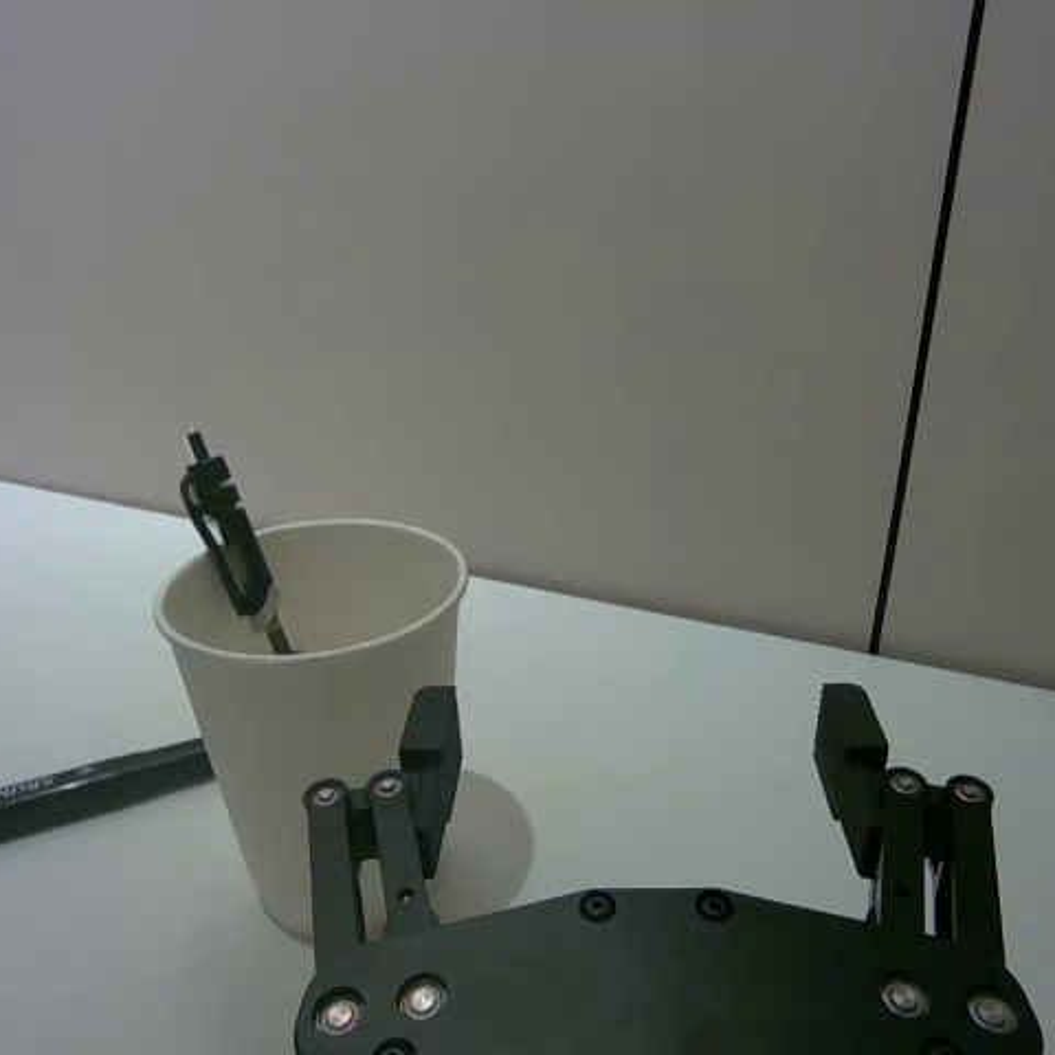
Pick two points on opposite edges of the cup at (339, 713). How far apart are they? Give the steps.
True span: about 7.1 cm
Opposite edges: (212, 761), (453, 672)
Apparent span = sqrt((453 - 212)^2 + (761 - 672)^2) = 257 px
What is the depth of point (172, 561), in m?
0.529
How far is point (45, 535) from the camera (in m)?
0.558
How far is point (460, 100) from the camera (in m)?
0.414
